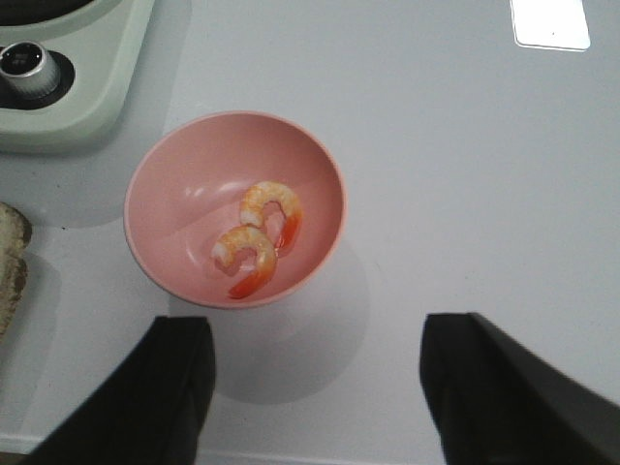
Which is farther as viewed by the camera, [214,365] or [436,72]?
[436,72]

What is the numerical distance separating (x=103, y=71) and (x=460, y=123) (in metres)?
0.274

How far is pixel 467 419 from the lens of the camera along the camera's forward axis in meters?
0.084

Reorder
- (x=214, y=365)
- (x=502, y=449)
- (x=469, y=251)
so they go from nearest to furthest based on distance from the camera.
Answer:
(x=502, y=449) < (x=214, y=365) < (x=469, y=251)

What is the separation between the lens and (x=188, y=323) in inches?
4.54

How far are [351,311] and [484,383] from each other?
239mm

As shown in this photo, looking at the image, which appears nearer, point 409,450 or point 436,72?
point 409,450

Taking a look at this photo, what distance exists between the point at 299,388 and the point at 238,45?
29.3cm

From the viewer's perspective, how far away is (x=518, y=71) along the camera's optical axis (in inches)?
16.43

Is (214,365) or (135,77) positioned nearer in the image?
(214,365)

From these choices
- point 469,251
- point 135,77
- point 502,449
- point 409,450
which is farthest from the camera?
point 135,77

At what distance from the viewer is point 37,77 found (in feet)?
1.009

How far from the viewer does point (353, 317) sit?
1.062ft

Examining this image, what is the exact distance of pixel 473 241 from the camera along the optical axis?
1.141ft

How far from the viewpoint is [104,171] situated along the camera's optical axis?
1.201 ft

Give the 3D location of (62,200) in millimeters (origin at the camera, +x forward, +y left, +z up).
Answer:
(355, 181, 16)

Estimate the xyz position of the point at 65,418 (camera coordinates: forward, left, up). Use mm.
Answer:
(294, 148, -120)

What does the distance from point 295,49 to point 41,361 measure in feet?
1.021

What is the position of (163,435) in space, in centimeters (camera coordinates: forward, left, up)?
(8.1, 2.4, -3.6)

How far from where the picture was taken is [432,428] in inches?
11.63

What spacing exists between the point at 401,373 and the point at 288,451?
0.085 metres

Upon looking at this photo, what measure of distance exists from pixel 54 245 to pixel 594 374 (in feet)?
1.227

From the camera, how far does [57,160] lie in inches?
14.50
